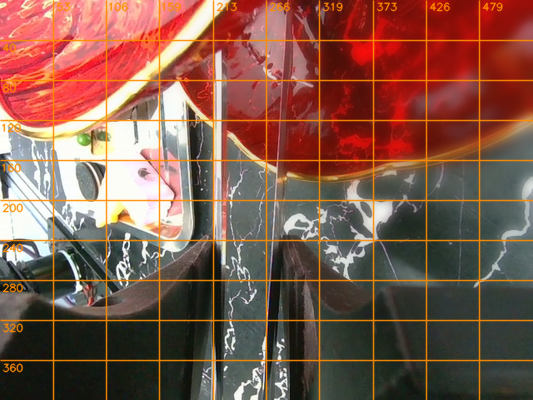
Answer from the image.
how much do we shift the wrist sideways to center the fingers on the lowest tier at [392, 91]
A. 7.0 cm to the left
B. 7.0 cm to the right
B
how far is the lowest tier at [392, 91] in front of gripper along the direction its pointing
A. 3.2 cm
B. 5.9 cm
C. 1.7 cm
B
